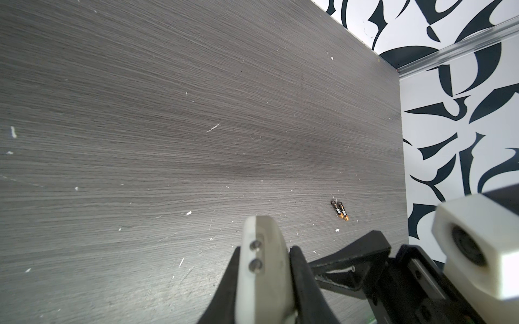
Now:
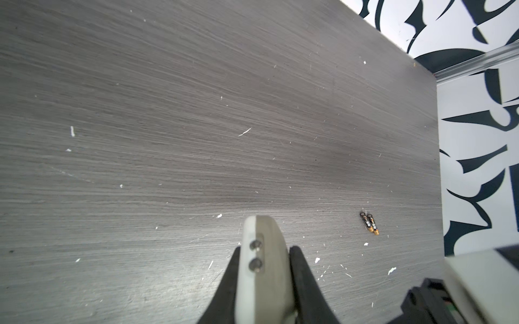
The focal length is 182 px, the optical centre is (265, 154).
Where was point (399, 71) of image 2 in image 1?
[364, 66]
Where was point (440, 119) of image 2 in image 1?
[403, 111]
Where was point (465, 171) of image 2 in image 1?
[424, 158]
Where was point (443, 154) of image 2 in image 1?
[406, 143]
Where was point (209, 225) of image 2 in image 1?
[178, 223]
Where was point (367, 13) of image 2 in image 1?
[334, 10]
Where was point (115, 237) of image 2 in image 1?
[71, 242]
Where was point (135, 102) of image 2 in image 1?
[88, 99]
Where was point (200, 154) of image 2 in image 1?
[165, 152]
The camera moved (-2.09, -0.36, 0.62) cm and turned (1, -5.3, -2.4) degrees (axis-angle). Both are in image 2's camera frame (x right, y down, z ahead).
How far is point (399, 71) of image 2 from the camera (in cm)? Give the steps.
Match in image 1: (364, 66)
Lens distortion: small, but non-square pixels can throw off triangulation
Depth ~ 51.6 cm
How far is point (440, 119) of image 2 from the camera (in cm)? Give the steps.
Match in image 1: (403, 111)
Lens distortion: small
Without the rotation = (403, 111) rotated by (-1, 5.3, 2.4) degrees = (433, 118)
Parallax in x = 433 - 440 = -7 px, too small to triangulate
Depth ~ 65.1 cm
